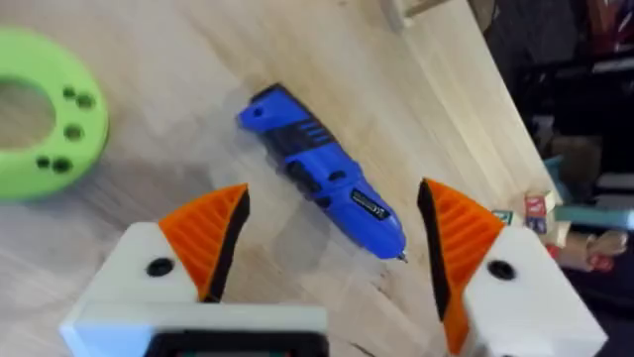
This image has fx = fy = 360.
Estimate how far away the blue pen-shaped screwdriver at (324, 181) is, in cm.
30.3
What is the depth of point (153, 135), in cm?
25.0
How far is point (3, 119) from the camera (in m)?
0.199
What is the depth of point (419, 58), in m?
0.415
